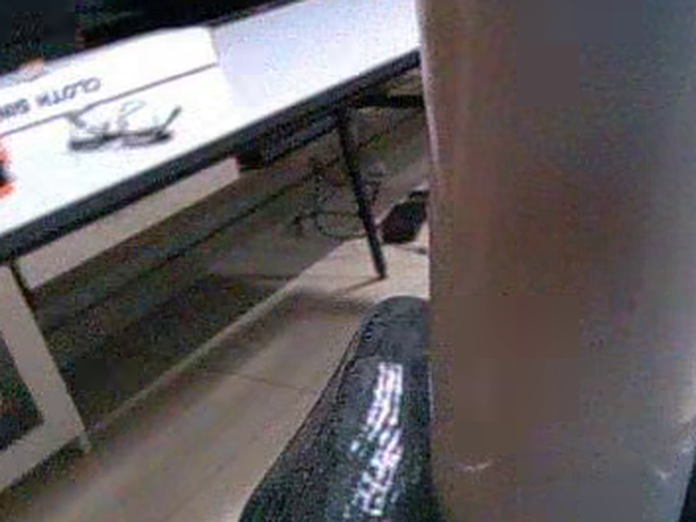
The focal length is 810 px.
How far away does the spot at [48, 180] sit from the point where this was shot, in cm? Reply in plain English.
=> The spot at [48, 180] lies at roughly 71.8 cm from the camera.
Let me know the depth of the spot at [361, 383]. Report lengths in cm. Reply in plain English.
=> From where the picture was taken, the spot at [361, 383] is about 7.4 cm away.
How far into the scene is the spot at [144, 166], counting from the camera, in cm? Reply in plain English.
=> The z-distance from the camera to the spot at [144, 166] is 71.7 cm.
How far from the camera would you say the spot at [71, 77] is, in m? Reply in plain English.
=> Measured from the camera, the spot at [71, 77] is 1.013 m away.
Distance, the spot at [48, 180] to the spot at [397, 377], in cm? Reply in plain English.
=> The estimated distance from the spot at [397, 377] to the spot at [48, 180] is 70.0 cm.
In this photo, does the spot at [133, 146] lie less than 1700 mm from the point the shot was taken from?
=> Yes.
